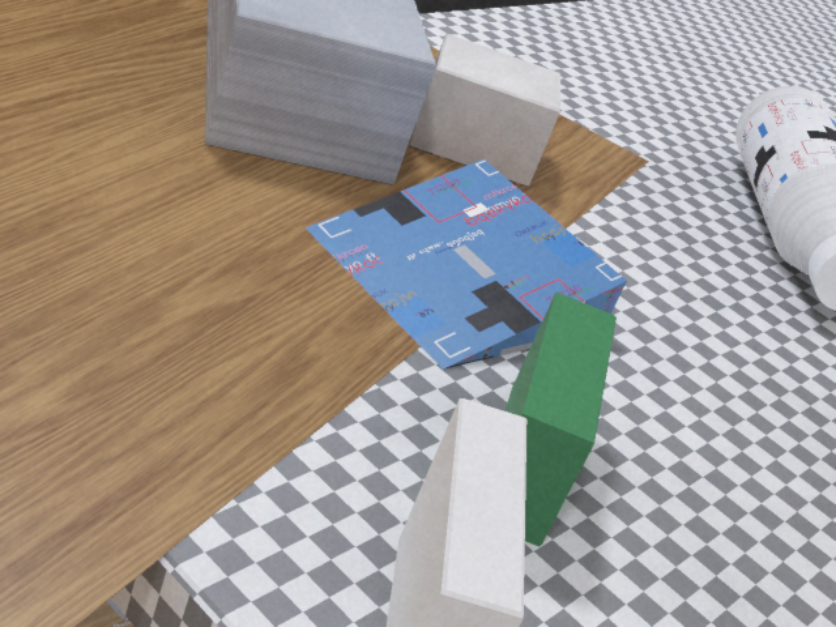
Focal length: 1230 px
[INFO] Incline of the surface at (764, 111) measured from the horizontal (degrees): 59°
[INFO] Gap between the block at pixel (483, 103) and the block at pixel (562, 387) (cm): 14.7 cm
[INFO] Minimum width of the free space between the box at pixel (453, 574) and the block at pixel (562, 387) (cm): 1.7 cm
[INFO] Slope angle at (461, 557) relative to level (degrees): 0°
